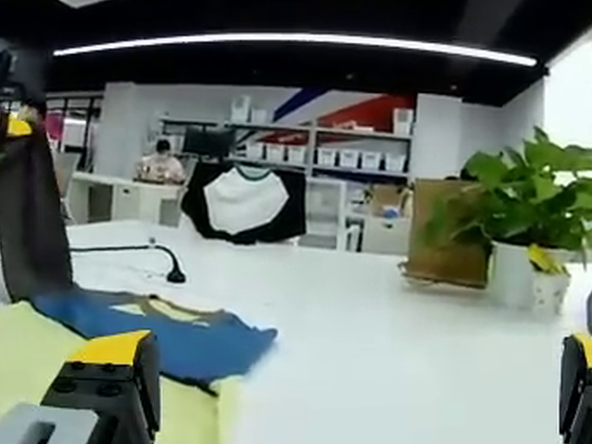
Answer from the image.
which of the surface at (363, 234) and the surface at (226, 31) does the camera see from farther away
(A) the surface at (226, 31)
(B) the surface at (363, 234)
A
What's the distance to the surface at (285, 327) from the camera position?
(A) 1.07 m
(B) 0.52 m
B
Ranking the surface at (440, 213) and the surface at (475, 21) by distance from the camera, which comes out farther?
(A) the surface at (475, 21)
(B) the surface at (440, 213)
A
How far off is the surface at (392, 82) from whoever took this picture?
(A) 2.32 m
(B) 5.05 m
B
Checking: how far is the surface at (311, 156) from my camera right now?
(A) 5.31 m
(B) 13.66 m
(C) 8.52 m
A
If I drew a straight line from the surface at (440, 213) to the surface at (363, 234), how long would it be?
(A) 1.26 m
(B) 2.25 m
B
